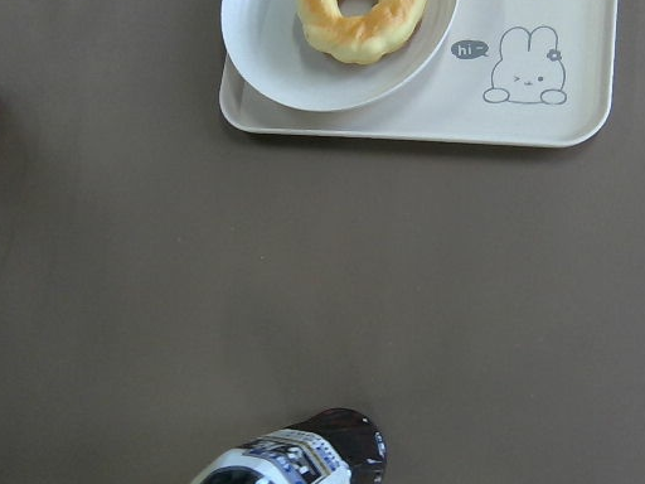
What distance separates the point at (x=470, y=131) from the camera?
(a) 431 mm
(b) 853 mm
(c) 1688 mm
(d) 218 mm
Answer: a
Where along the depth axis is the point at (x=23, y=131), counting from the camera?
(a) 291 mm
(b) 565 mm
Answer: b
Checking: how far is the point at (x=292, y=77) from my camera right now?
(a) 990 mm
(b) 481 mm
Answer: b
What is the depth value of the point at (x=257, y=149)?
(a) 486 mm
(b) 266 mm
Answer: a
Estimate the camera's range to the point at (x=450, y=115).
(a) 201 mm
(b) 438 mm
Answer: b
